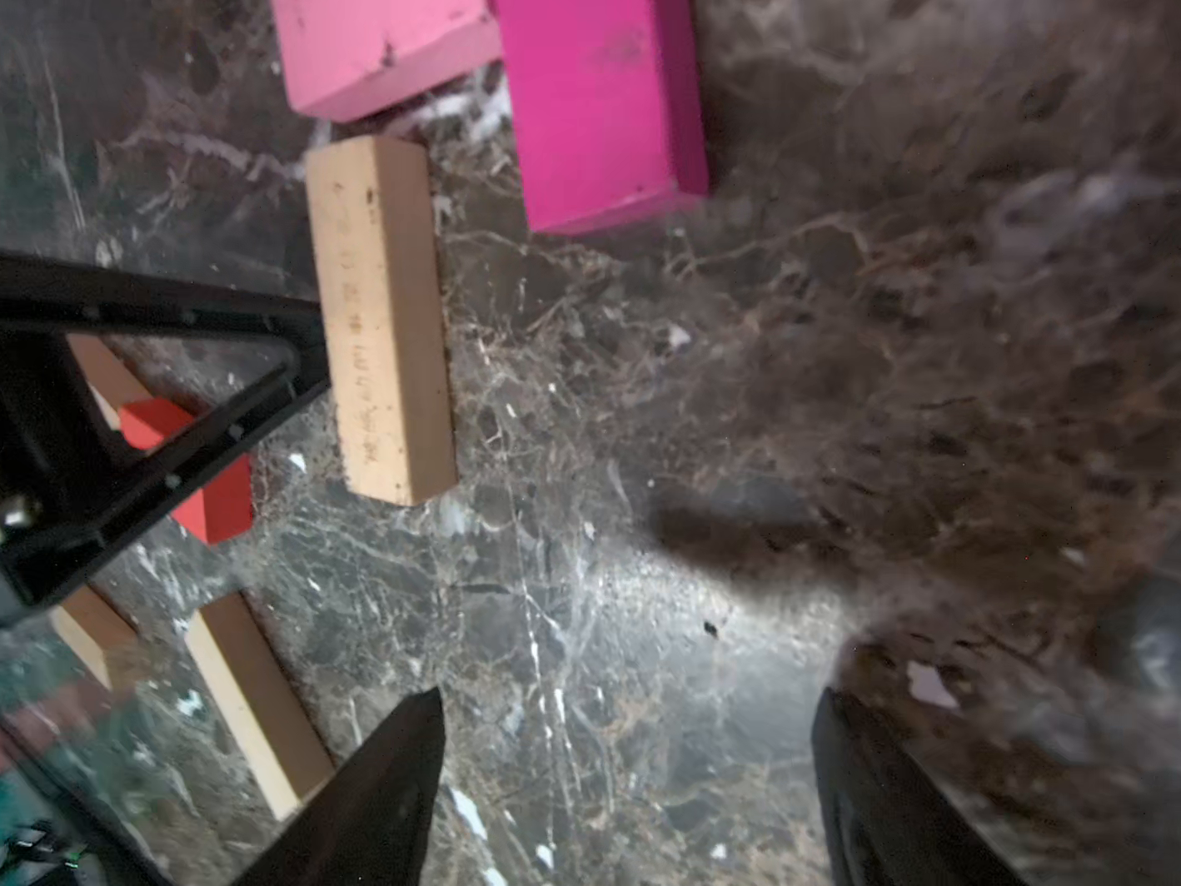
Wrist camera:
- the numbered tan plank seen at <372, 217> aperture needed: 2.7 centimetres
